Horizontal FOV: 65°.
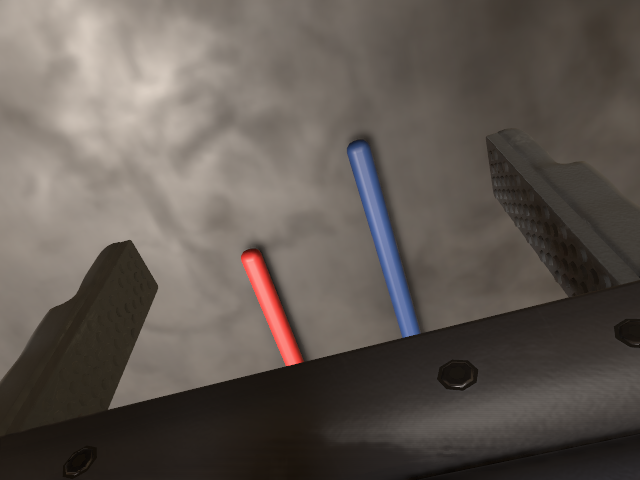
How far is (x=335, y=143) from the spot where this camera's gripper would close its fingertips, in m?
0.066

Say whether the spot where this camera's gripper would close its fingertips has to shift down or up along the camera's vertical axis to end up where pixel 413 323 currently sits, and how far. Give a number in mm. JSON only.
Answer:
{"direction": "down", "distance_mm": 49}

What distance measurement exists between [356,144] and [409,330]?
0.103m

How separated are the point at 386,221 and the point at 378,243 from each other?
12 millimetres

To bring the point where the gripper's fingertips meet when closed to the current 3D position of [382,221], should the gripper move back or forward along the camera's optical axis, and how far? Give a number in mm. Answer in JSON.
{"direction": "forward", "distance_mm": 67}

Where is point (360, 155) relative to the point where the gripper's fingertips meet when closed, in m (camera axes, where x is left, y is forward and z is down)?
(-0.020, 0.051, -0.027)

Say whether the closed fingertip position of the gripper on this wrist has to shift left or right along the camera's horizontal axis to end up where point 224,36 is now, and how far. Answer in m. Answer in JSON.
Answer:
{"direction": "left", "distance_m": 0.033}

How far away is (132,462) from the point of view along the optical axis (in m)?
0.064

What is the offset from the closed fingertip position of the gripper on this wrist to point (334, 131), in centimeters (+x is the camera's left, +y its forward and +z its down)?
(-0.9, 5.4, -3.8)

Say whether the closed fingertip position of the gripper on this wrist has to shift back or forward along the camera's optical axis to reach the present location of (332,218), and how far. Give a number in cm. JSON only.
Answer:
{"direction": "forward", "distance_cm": 7.5}

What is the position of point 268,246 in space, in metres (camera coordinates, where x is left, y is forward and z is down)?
(0.024, 0.238, 0.003)

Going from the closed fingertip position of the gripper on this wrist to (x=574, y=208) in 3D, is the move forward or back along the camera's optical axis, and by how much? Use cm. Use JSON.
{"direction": "back", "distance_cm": 5.4}

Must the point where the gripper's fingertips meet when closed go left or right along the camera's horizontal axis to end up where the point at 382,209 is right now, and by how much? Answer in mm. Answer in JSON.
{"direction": "right", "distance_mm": 31}

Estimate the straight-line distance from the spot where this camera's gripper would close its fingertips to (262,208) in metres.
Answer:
0.075

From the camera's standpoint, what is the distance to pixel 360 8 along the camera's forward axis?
185mm

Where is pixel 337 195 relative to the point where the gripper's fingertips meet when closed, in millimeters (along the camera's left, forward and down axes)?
(-11, 69, -13)

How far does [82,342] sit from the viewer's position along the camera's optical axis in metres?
0.122

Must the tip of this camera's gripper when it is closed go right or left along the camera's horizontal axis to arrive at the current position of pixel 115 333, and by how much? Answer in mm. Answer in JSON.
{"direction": "left", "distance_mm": 52}

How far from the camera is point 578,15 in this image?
0.619 ft
